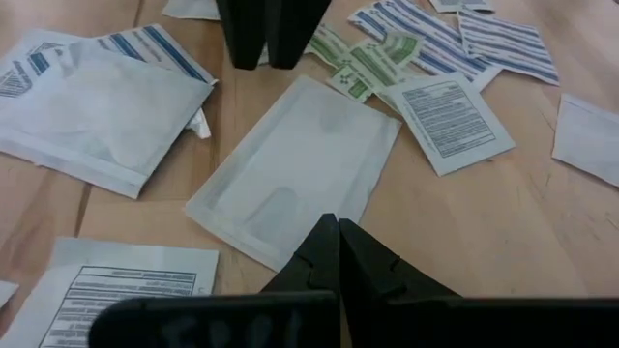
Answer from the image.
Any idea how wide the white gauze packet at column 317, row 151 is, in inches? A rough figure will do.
2 inches
